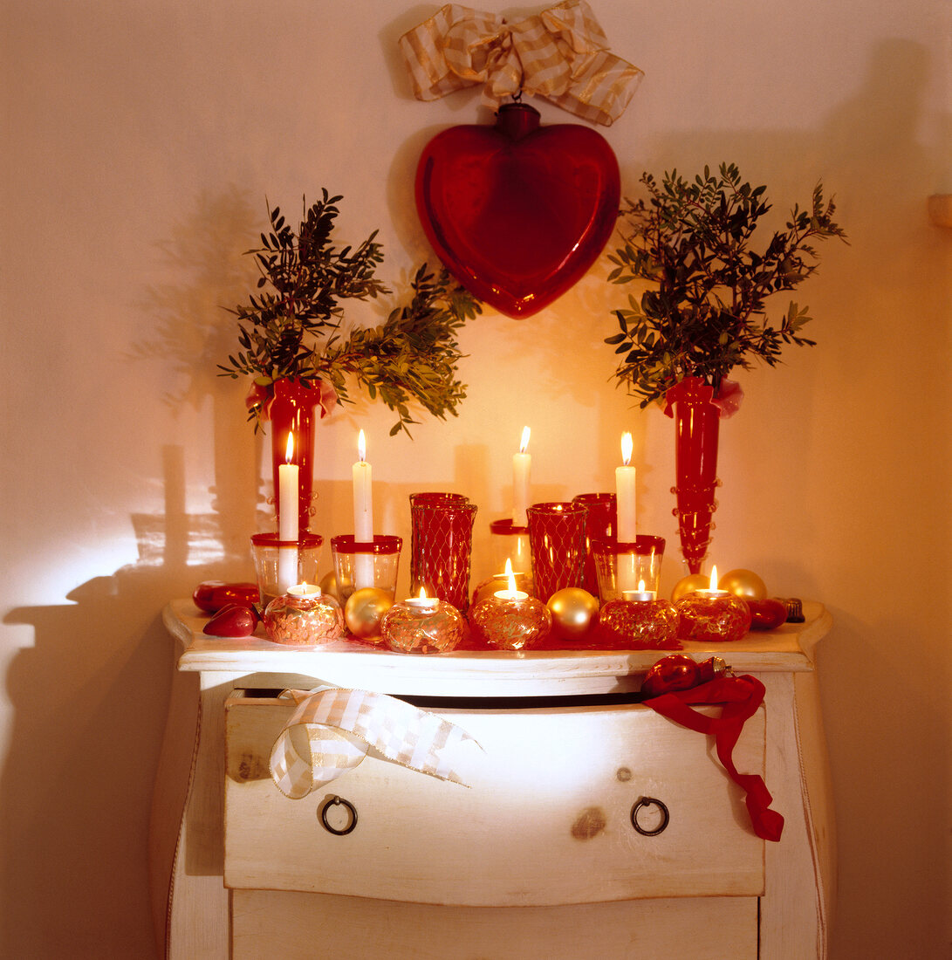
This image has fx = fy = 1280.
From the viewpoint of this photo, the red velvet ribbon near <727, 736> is 1.31 m away.
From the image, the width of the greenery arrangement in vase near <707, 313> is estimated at 0.25 m.
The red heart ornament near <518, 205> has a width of 0.26 m.
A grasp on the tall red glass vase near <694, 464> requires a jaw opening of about 0.05 m.
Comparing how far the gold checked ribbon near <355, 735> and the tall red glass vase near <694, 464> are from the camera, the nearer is the gold checked ribbon.
